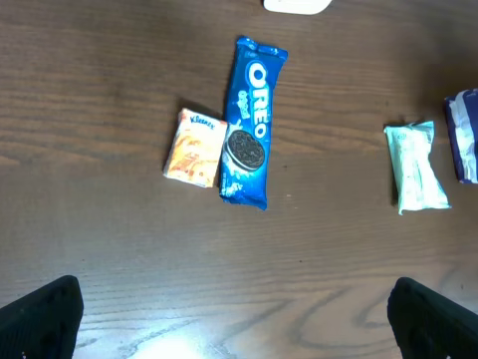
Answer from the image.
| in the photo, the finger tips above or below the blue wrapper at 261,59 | Below. |
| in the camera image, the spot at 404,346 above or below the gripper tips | Below. |
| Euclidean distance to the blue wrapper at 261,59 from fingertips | 34.1 centimetres. |
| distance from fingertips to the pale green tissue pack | 43.7 centimetres. |
